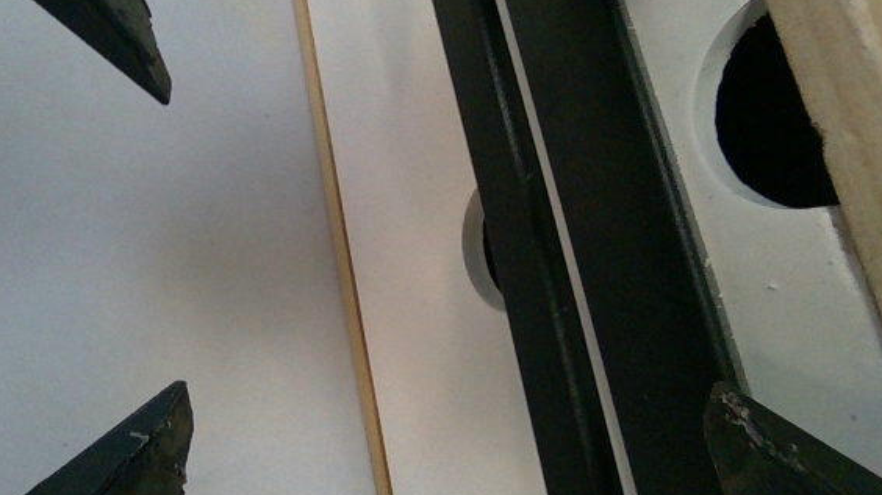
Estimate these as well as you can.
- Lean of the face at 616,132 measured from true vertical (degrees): 49 deg
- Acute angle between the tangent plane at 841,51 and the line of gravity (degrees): 6 deg
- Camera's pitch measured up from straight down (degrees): 36 deg
